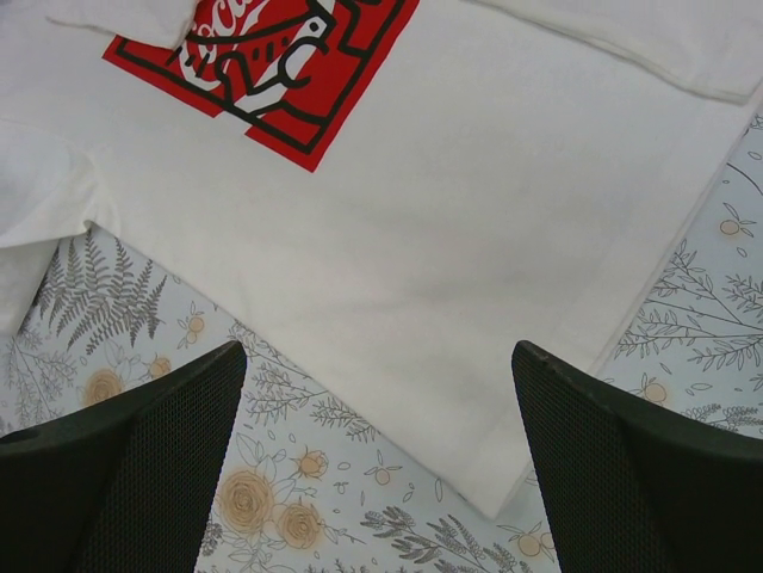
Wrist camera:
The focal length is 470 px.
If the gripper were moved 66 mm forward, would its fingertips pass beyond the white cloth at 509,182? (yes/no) No.
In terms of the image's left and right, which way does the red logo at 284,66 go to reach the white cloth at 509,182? right
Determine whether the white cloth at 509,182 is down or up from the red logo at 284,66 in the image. down
